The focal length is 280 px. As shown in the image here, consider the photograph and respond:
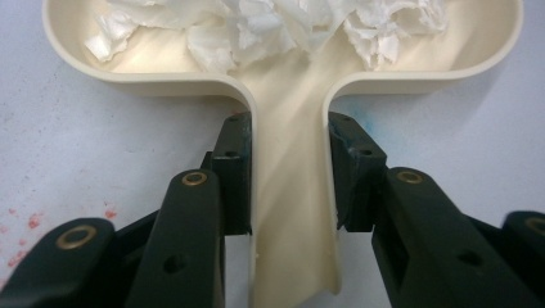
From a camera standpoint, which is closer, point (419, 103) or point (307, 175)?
point (307, 175)

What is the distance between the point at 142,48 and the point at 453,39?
0.398 feet

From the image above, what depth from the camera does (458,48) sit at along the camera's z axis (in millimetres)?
106

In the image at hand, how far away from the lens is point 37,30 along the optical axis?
0.419 ft

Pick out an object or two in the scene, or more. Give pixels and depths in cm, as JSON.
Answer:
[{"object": "scraps", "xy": [257, 25], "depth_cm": 9.3}]

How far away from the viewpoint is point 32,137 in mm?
123

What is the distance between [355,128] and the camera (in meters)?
0.086

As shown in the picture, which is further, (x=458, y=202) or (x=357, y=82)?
(x=458, y=202)

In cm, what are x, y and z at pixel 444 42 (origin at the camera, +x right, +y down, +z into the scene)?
(6.7, -4.3, 10.8)

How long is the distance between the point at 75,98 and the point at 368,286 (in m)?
0.153

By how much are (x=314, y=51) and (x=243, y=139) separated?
47 mm

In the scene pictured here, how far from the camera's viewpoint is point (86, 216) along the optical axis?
0.119 meters

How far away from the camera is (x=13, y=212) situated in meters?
0.120

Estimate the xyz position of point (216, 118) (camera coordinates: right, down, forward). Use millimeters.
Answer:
(-25, -16, 123)

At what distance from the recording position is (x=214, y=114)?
0.403ft

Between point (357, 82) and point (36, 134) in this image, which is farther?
point (36, 134)

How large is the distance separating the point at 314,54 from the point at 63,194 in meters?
0.121

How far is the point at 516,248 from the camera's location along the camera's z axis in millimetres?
55
